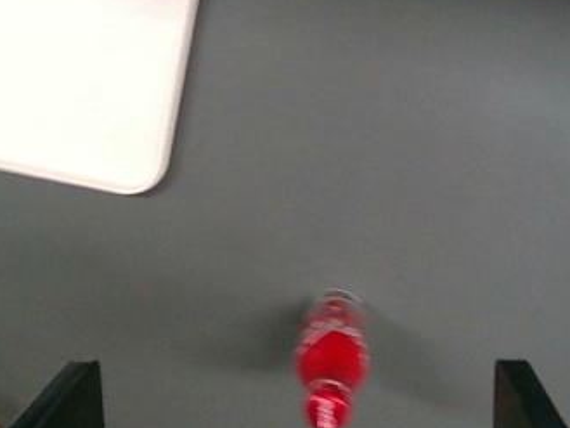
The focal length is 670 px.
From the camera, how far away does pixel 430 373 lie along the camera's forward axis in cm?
62.4

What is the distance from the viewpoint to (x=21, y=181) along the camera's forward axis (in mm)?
627

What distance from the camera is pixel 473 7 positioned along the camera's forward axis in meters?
0.561

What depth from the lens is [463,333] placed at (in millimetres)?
614

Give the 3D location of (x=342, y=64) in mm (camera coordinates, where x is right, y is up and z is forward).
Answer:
(51, 132, 581)

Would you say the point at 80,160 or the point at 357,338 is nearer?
the point at 357,338

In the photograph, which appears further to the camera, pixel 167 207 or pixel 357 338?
pixel 167 207

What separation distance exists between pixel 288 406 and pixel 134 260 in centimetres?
19.6

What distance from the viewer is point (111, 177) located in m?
0.618

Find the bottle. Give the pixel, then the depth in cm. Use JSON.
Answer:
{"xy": [333, 357], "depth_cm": 48.7}

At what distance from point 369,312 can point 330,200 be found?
0.361ft

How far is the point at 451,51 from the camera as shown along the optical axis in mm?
569

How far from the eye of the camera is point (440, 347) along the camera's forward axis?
0.619 metres

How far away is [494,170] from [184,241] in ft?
0.944

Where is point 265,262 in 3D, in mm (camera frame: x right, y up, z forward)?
(-16, -43, 620)

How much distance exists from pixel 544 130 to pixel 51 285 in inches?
18.58

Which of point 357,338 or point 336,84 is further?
point 336,84

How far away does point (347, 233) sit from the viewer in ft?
1.993
